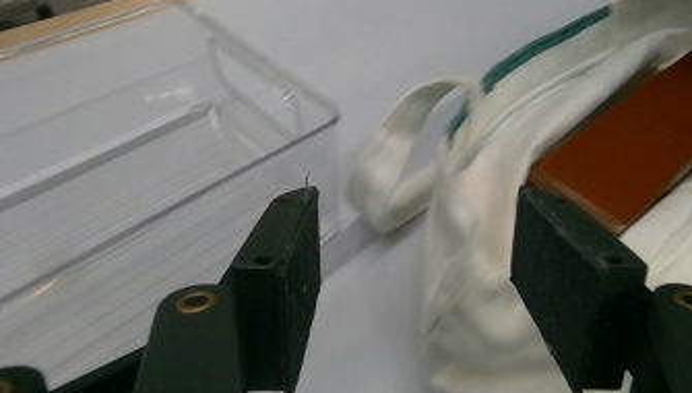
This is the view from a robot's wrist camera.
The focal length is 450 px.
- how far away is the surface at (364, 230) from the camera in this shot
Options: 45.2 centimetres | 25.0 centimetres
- 25.0 centimetres
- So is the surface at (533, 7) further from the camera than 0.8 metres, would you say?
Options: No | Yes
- No
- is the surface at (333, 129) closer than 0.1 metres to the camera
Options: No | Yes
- No
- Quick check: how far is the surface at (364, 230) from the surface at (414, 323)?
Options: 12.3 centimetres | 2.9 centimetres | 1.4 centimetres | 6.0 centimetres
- 6.0 centimetres
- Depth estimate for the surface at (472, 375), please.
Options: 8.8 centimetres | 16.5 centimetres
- 16.5 centimetres
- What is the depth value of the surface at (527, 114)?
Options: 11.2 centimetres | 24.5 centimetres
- 24.5 centimetres
